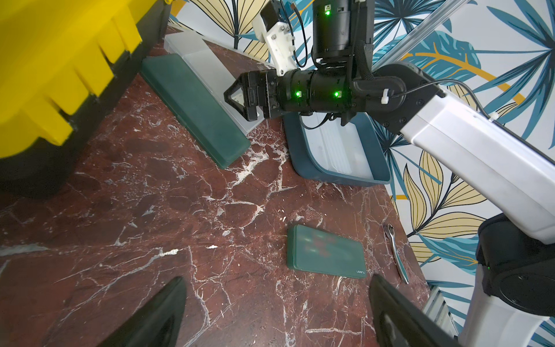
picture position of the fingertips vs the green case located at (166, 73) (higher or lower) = lower
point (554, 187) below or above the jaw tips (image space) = above
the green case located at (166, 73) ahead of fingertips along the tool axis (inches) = 11.1
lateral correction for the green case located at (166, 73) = left
